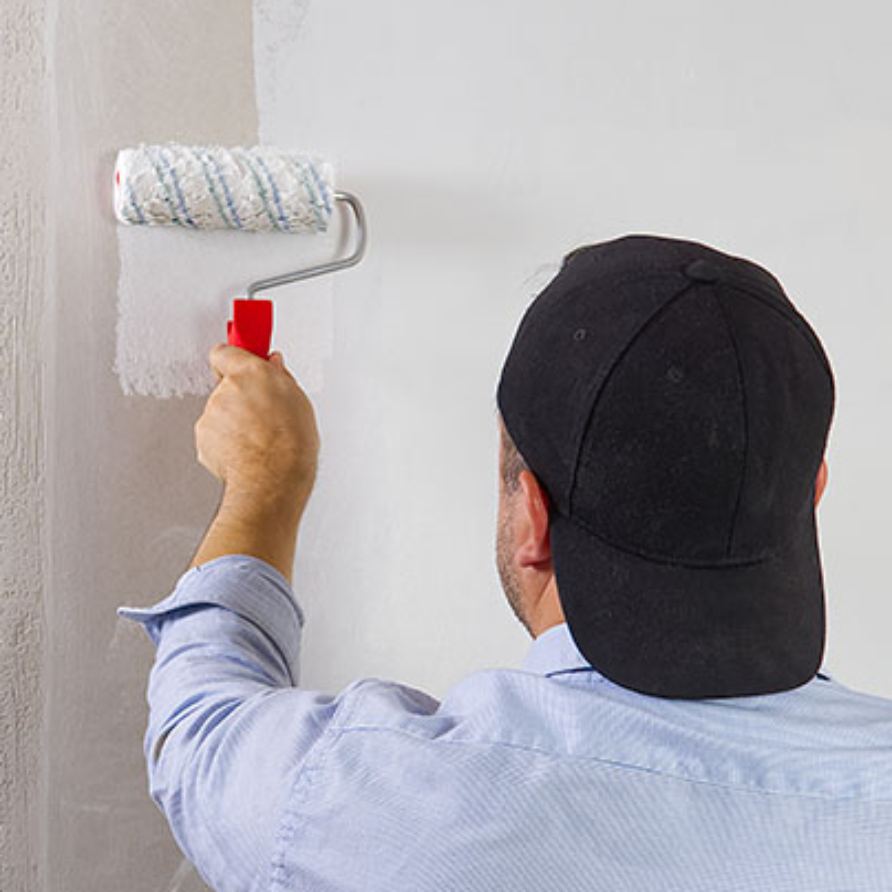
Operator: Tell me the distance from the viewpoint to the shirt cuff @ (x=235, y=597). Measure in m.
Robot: Somewhere near 1.292 meters.
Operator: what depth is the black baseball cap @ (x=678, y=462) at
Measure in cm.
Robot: 104.8 centimeters from the camera.
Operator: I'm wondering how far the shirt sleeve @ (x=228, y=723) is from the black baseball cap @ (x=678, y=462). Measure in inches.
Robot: I'd say 12.2 inches.
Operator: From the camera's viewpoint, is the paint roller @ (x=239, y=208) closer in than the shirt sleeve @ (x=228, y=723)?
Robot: nope
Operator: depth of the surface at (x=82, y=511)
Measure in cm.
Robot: I'd estimate 143.6 centimeters.
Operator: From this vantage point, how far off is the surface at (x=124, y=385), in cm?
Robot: Around 144.8 centimeters.
